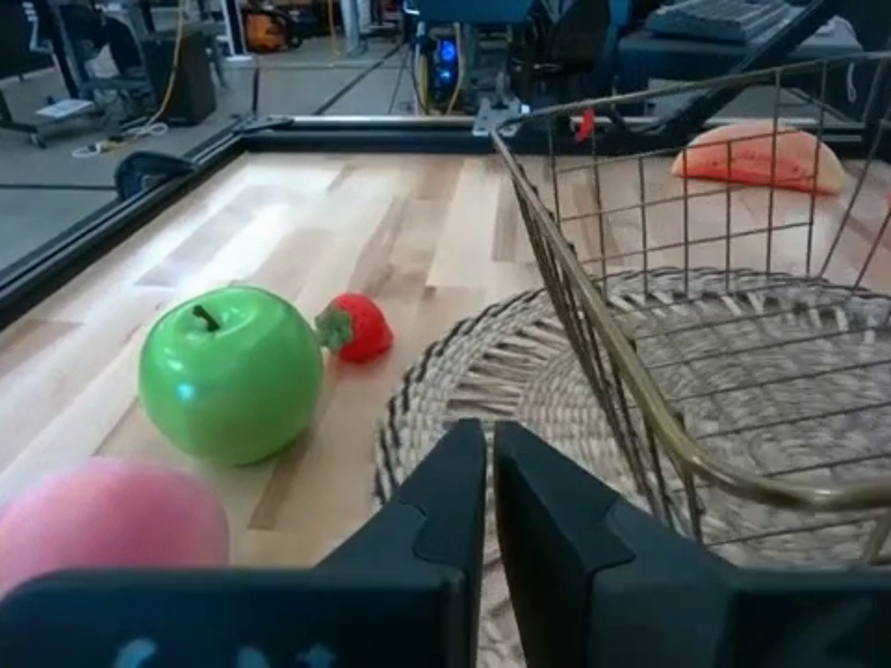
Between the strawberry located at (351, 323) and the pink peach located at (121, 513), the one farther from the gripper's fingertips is the strawberry.
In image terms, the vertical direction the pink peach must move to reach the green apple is up.
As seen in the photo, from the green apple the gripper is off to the right.
